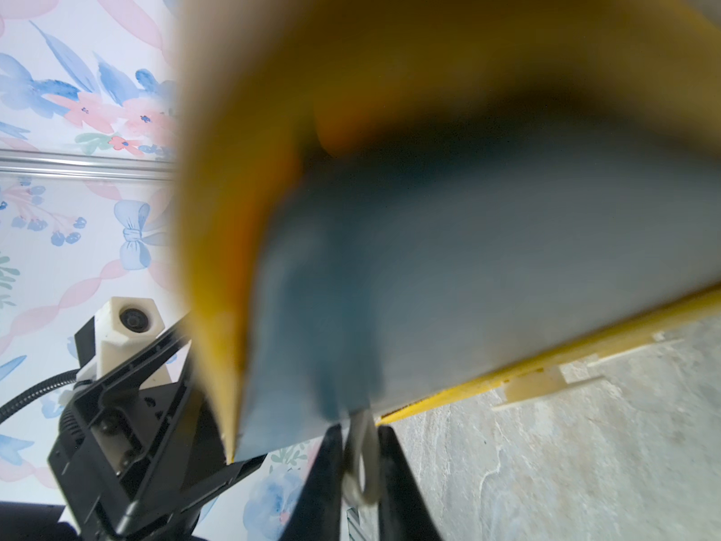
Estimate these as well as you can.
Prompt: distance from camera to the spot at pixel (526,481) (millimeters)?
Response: 254

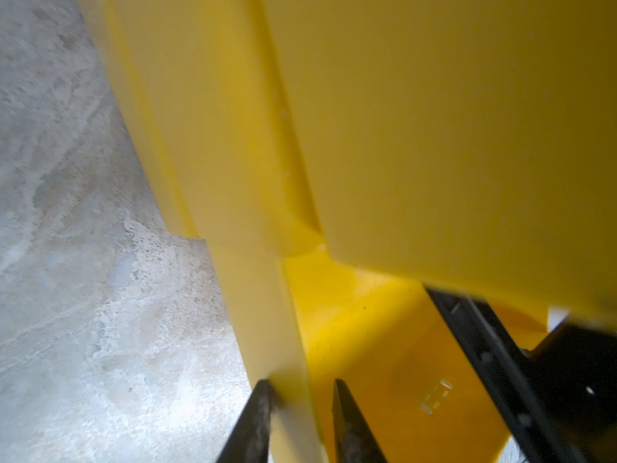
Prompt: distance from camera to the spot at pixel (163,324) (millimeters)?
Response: 167

